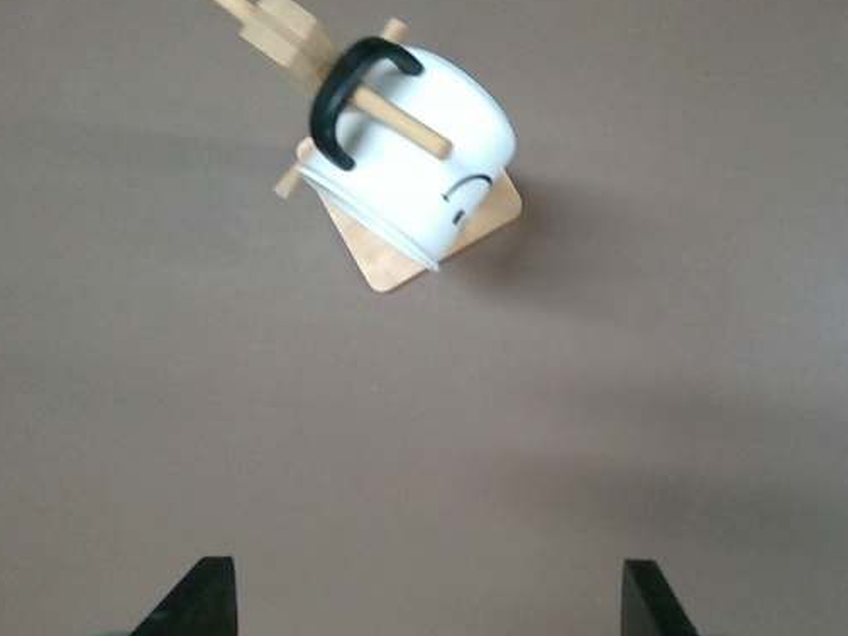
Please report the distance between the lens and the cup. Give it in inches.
12.9
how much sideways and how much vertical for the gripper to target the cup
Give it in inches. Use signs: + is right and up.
-0.7, 4.8
